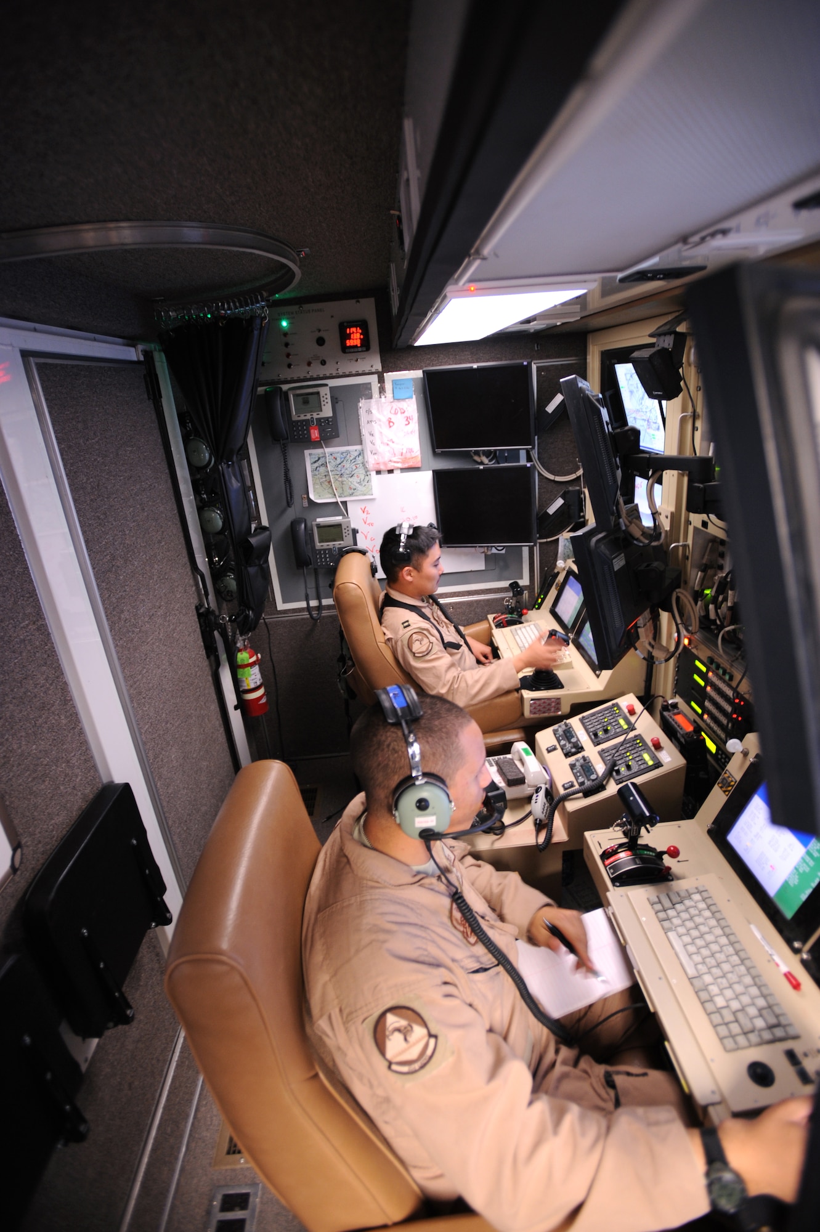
The man wearing headset at (436, 629) and the black headset at (424, 787) differ in depth, and the closer of them is the black headset.
The range from the camera to the keyboard at (721, 971) is 114.5 cm.
The nearer to the camera, of the spot at (53, 940) and the spot at (793, 456), is the spot at (793, 456).
From where the picture was taken, the spot at (795, 334) is about 55.9 cm away.
The picture puts the spot at (305, 437) at a depth of 257.0 cm.
